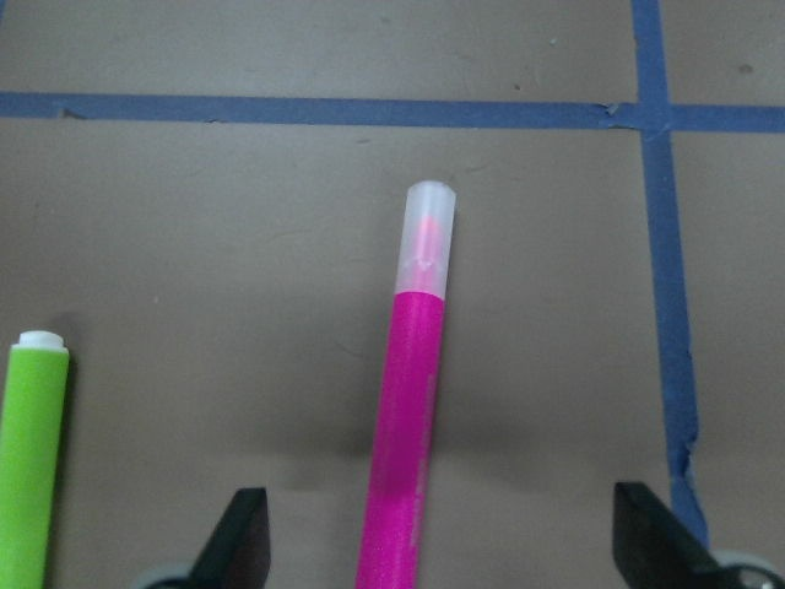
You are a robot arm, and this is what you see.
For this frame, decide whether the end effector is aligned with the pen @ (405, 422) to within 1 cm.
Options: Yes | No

No

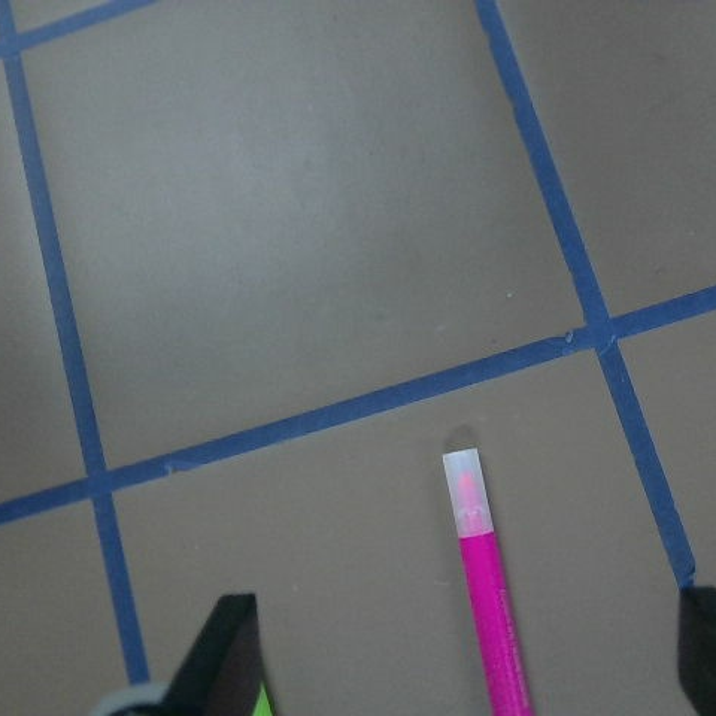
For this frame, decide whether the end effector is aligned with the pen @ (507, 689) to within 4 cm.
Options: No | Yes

No

